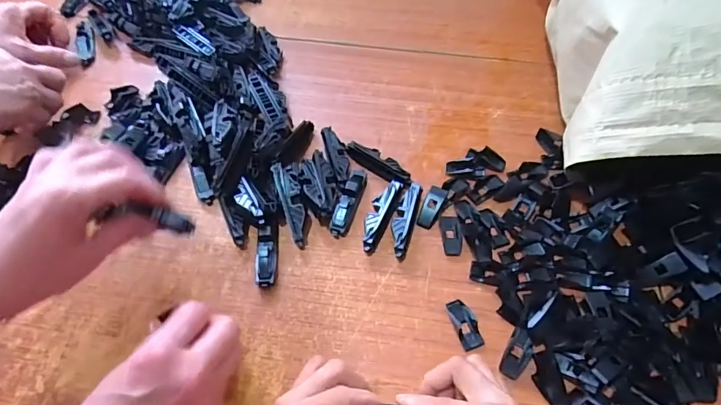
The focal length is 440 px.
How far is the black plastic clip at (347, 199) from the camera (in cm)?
43.8
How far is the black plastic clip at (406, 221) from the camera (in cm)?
42.6
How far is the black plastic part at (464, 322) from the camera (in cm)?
37.1
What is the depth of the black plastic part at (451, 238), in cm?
42.1
